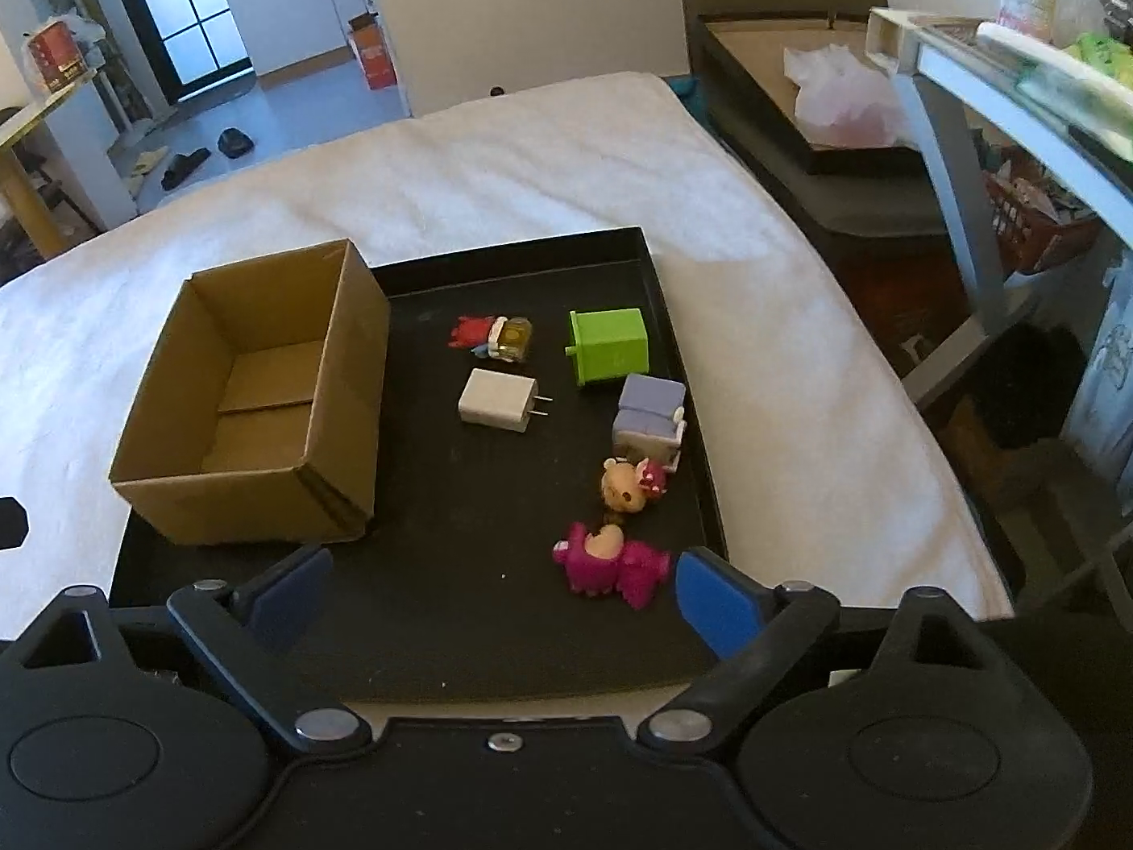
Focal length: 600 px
The width across the green cube works out to 0.052 m.
The width across the white plug adapter works out to 0.048 m.
For the lilac block, the width is 0.039 m.
Weighing the magenta bear against the plastic bag for camera distance, the nearer is the magenta bear.
The lilac block lies at roughly 0.341 m from the camera.
From the viewpoint of this photo, the white-covered bed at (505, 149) is 0.633 m away.
